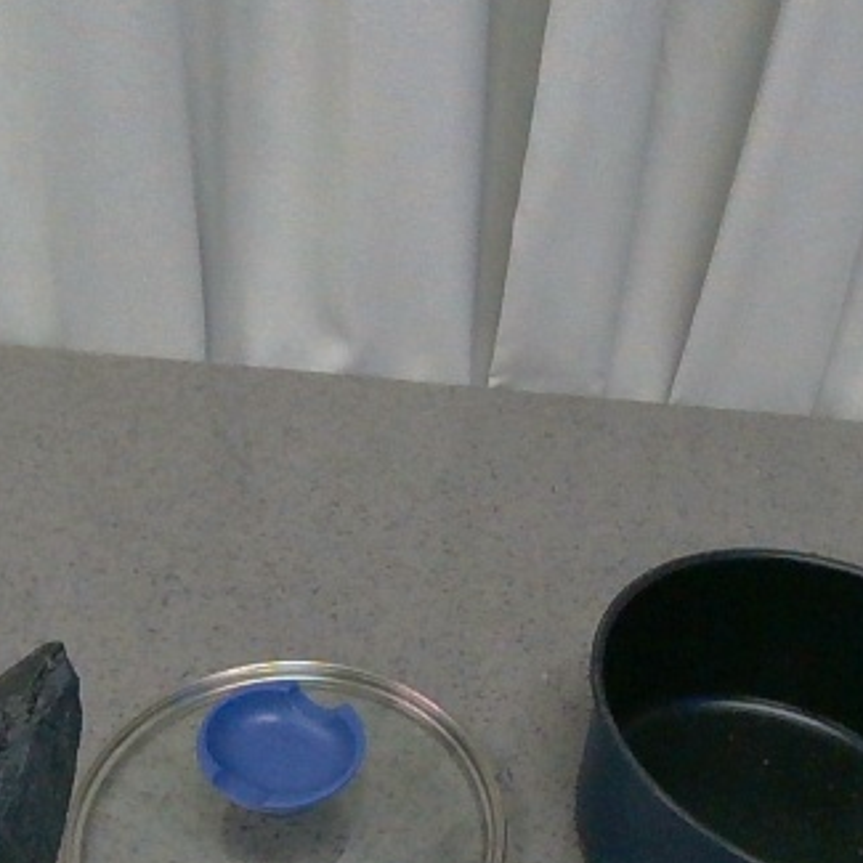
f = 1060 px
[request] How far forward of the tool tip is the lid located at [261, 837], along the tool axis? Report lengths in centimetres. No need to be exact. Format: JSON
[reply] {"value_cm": 21}
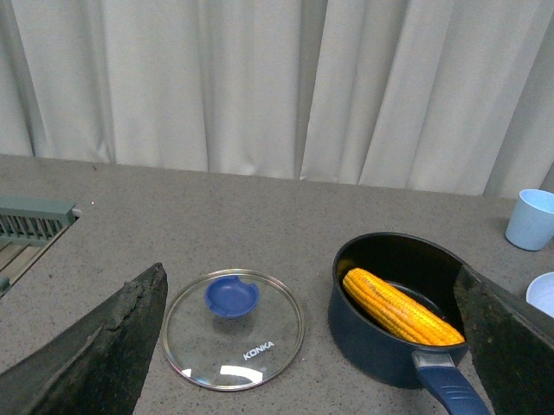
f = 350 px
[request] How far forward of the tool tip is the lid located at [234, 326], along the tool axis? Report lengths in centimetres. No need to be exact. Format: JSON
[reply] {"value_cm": 21}
